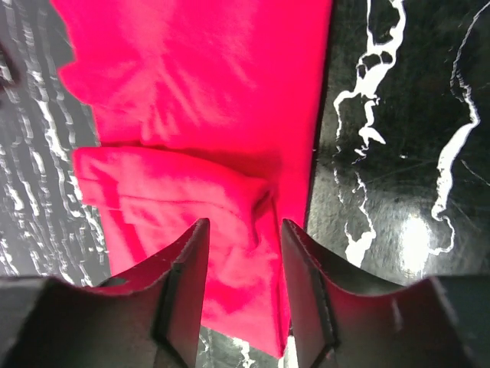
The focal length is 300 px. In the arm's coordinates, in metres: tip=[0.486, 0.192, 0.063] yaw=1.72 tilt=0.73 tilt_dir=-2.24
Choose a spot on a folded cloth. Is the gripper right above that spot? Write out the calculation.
Folded cloth: at (191, 93)
Going straight down, the gripper lands at: (284, 195)
Gap right in the picture ≈ -0.064 m
Gap up in the picture ≈ 0.059 m
Picture right, in the arm's axes = (cos(yaw), sin(yaw)) = (cos(1.72), sin(1.72)) = (-0.149, 0.989)
Picture up, in the arm's axes = (-sin(yaw), cos(yaw)) = (-0.989, -0.149)
Move = gap right × picture right + gap up × picture up = -0.064 × (-0.149, 0.989) + 0.059 × (-0.989, -0.149) = (-0.049, -0.072) m
Target = tip + move = (0.486, 0.192) + (-0.049, -0.072) = (0.437, 0.120) m
Distance to move = √((-0.049)² + (-0.072)²) = 0.087 m
Lined up (within 0.02 m)? 0.087 ≥ 0.02, so no
